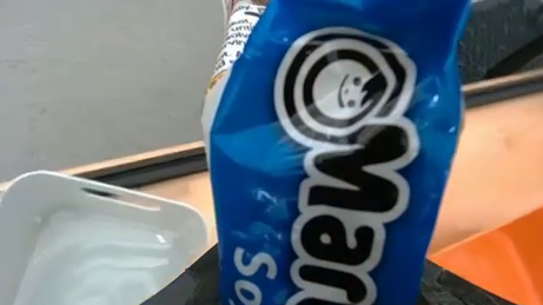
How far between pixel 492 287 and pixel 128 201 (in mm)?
380

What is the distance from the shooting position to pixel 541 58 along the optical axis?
21.85 inches

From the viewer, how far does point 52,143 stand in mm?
1129

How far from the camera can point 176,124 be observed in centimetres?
125.2

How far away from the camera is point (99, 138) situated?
3.838ft

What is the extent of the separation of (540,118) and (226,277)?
0.578 m

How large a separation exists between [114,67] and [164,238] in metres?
1.083

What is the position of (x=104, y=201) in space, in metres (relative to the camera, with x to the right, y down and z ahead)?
(-0.125, 0.037, 0.282)

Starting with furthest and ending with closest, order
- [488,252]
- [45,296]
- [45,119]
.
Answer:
1. [45,119]
2. [488,252]
3. [45,296]

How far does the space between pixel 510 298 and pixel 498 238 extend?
0.065 metres

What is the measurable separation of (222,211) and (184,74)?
1.320 m

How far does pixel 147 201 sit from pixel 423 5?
25.4 centimetres

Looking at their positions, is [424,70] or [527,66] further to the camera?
[527,66]

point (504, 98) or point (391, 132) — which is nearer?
point (391, 132)

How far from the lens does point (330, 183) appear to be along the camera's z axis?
54mm

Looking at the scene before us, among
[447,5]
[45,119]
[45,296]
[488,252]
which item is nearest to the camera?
[447,5]

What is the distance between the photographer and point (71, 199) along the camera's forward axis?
10.78 inches

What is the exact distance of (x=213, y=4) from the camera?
1.443 meters

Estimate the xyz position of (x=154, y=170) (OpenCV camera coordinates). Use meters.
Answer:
(-0.102, 0.016, 0.334)

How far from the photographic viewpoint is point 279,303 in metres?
0.058

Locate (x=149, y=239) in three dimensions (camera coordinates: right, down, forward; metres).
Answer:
(-0.103, 0.074, 0.317)

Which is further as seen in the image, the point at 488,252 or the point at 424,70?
the point at 488,252

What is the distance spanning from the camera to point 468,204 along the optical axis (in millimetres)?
432
